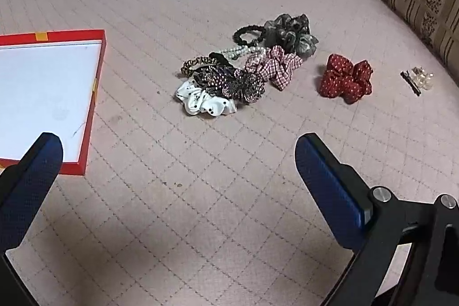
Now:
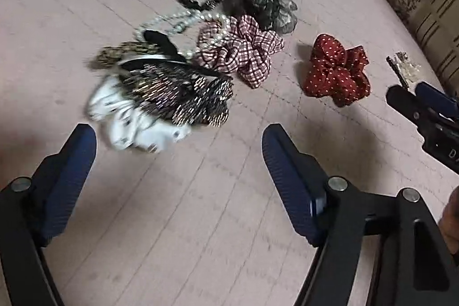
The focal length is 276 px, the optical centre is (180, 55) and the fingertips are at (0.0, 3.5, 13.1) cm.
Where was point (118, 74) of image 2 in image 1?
[193, 75]
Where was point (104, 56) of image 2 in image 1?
[185, 67]
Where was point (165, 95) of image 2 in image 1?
[219, 82]
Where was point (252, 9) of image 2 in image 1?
[281, 42]
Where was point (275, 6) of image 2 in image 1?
[297, 39]
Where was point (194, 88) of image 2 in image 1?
[235, 79]
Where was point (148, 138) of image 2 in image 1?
[208, 104]
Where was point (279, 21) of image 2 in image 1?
[300, 48]
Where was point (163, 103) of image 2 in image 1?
[218, 87]
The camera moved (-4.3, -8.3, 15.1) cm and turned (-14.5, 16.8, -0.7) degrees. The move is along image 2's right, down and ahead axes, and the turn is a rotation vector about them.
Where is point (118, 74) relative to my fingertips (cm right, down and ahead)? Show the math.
Same point in image 1: (193, 75)
Lens distortion: small
With the camera's turn undone = (193, 75) rotated by (14.5, -16.8, 0.7) degrees = (110, 3)
Shift in y = 3 − 74 = -71 px
Pixels from centre = 3 − 55 = -52 px
Depth = (focal length × move down − pixels from centre × move ahead) ÷ shift = (276 × (-8.3) − (-52) × 15.1) ÷ (-71) = (-2290.8 − (-785.2)) ÷ (-71) = -1505.6 ÷ (-71) = 21.2 cm
Right of the camera = (x − centre x) × depth ÷ focal length = (118 − 180) × 21.2 ÷ 276 = -4.8 cm
Down from the camera = (y − centre y) × depth ÷ focal length = (74 − 55) × 21.2 ÷ 276 = 1.5 cm
Offset = (right, down, depth) − fingertips = (-4.8, 1.5, 21.2) − (0.0, 3.5, 13.1) = (-4.8, -2.0, 8.1) cm
Between the fingers? no
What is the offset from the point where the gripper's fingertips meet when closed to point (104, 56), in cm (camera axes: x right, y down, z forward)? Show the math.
Same point in image 1: (185, 67)
Lens distortion: small
With the camera's turn undone = (185, 67) rotated by (14.5, -16.8, 0.7) degrees = (101, -6)
Shift in y = -6 − 56 = -62 px
Pixels from centre = -6 − 55 = -61 px
Depth = (focal length × move down − pixels from centre × move ahead) ÷ shift = (276 × (-8.3) − (-61) × 15.1) ÷ (-62) = (-2290.8 − (-921.1)) ÷ (-62) = -1369.7 ÷ (-62) = 22.1 cm
Right of the camera = (x − centre x) × depth ÷ focal length = (104 − 180) × 22.1 ÷ 276 = -6.1 cm
Down from the camera = (y − centre y) × depth ÷ focal length = (56 − 55) × 22.1 ÷ 276 = 0.1 cm
Offset = (right, down, depth) − fingertips = (-6.1, 0.1, 22.1) − (0.0, 3.5, 13.1) = (-6.1, -3.4, 9.0) cm
Between the fingers? no
